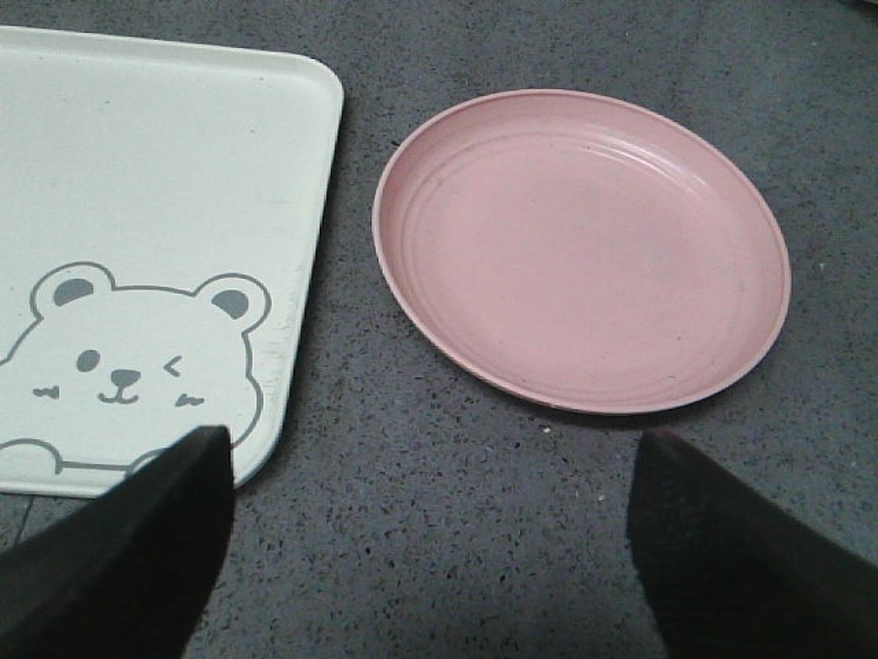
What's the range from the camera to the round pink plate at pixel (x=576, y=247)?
Somewhere near 348 millimeters.
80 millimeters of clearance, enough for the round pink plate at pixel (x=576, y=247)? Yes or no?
no
